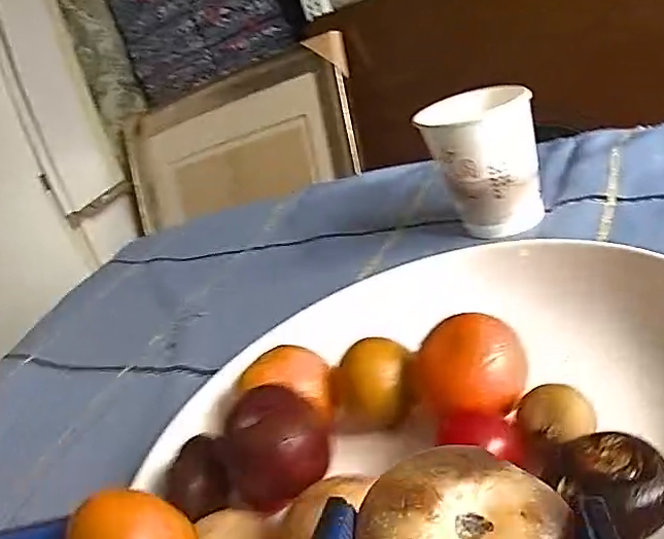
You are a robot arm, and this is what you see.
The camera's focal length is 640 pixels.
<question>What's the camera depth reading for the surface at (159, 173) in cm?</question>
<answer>159.2 centimetres</answer>
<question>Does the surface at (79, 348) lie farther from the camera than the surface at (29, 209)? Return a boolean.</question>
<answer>false</answer>
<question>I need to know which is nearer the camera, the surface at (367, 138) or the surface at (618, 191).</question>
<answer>the surface at (618, 191)</answer>
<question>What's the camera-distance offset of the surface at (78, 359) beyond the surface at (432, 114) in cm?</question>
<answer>10.1 centimetres</answer>
